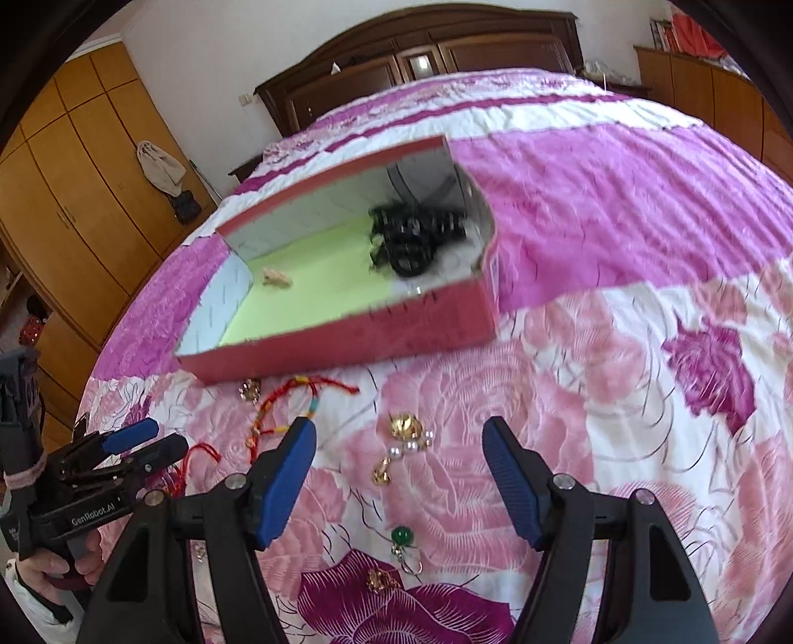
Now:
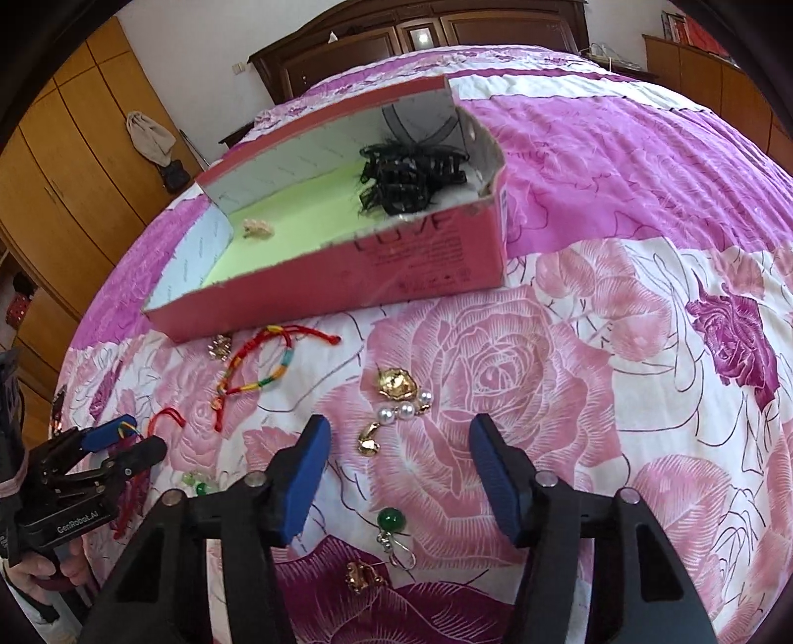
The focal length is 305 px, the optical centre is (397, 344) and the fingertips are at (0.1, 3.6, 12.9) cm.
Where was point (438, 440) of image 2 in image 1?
[437, 469]
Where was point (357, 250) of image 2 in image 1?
[371, 320]
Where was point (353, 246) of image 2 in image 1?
[368, 317]
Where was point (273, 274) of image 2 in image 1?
[300, 336]
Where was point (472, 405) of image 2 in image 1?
[468, 440]
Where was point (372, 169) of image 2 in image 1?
[380, 228]
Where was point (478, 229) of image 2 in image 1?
[471, 299]
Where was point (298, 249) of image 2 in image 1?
[319, 312]
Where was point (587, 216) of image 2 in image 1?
[571, 270]
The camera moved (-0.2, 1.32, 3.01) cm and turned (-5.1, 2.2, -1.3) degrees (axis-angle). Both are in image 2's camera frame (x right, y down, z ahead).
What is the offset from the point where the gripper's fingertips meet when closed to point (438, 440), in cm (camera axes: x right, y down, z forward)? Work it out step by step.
Match in image 1: (437, 469)
Lens distortion: too large to triangulate
Depth ≈ 11.3 cm
Right of the camera ≈ 1.6 cm
Down from the camera ≈ 3.7 cm
From the fingertips = (right, down, depth) − fingertips = (1.6, 3.7, 11.3) − (0.1, 3.6, 12.9) = (1.5, 0.1, -1.6) cm
Is that point where the fingertips would close? yes
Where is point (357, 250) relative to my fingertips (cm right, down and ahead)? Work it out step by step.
Match in image 1: (371, 320)
Lens distortion: small
Without the rotation = (371, 320) rotated by (5.1, -2.2, 1.3) degrees = (360, 292)
Shift in y = 292 − 250 = 42 px
Pixels from centre = 292 − 344 = -52 px
Depth = (focal length × move down − pixels from centre × move ahead) ÷ shift = (305 × 1.32 − (-52) × 3.01) ÷ 42 = (402.6 − (-156.52)) ÷ 42 = 559.12 ÷ 42 = 13.3 cm
Right of the camera ≈ -1.8 cm
Down from the camera ≈ -4.3 cm
From the fingertips = (right, down, depth) − fingertips = (-1.8, -4.3, 13.3) − (0.1, 3.6, 12.9) = (-1.9, -7.9, 0.4) cm
Is that point where the fingertips would close? no
